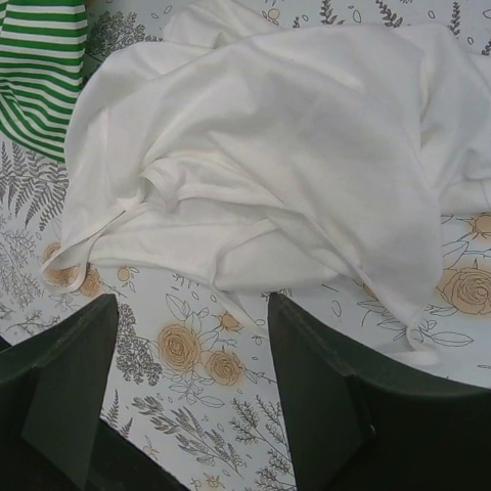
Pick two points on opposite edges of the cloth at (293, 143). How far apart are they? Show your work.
Physical size ≈ 15.5 cm
Endpoints: (277, 288), (307, 29)
Size in pixels = sqrt((307 - 277)^2 + (288 - 29)^2) = 261 px
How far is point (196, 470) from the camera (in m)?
0.327
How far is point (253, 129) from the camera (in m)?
0.250
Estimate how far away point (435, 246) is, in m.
0.212
